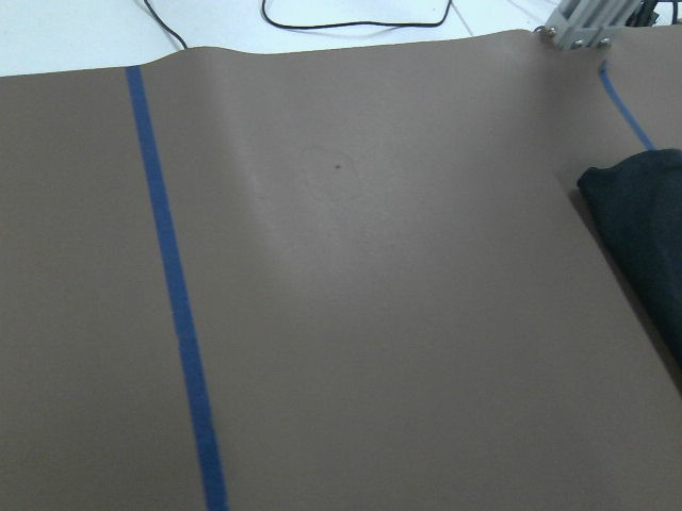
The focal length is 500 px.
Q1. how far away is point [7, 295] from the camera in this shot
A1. The camera sees point [7, 295] at a depth of 0.263m.

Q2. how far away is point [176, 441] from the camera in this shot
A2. The camera sees point [176, 441] at a depth of 0.245m.

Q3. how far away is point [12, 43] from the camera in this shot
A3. The camera sees point [12, 43] at a depth of 0.480m.

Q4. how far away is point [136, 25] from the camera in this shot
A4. The camera sees point [136, 25] at a depth of 0.527m.

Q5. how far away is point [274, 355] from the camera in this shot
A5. The camera sees point [274, 355] at a depth of 0.275m.

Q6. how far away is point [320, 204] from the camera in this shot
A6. The camera sees point [320, 204] at a depth of 0.329m.

